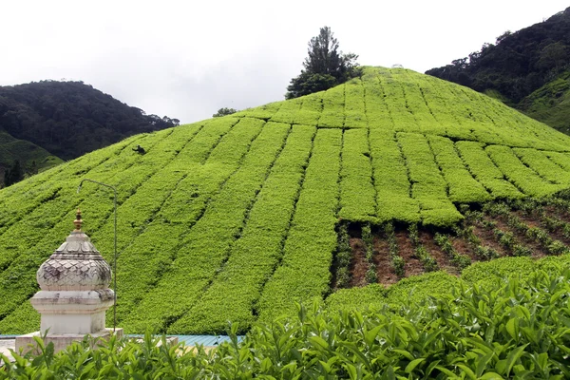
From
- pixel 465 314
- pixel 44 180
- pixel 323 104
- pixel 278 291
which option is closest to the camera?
pixel 465 314

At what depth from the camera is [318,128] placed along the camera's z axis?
2359 cm

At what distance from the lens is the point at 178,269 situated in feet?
40.7

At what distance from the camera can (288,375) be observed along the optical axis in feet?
8.91

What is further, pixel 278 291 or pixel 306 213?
pixel 306 213

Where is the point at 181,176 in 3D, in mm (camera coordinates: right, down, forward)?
(-3922, -524, 17547)

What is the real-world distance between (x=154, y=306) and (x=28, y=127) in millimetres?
56979

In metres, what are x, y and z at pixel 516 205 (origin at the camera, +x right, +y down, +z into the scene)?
(7.66, 0.52, 15.27)

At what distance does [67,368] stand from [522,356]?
2.82m

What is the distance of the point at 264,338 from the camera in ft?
10.9

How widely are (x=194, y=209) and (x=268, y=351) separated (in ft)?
40.5

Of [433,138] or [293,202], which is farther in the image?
[433,138]

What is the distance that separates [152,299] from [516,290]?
943cm

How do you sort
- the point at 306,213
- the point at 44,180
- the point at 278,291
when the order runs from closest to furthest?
the point at 278,291 < the point at 306,213 < the point at 44,180

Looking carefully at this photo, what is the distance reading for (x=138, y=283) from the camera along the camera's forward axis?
471 inches

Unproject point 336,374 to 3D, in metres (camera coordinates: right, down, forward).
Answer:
(0.31, 1.11, 2.77)

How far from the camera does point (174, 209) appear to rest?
49.5 feet

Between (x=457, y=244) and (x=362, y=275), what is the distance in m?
3.20

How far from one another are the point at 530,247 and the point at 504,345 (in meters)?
11.2

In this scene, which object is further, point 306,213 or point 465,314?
point 306,213

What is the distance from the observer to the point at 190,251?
13.1 metres

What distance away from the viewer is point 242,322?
10234mm

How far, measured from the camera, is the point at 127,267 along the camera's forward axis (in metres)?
12.6
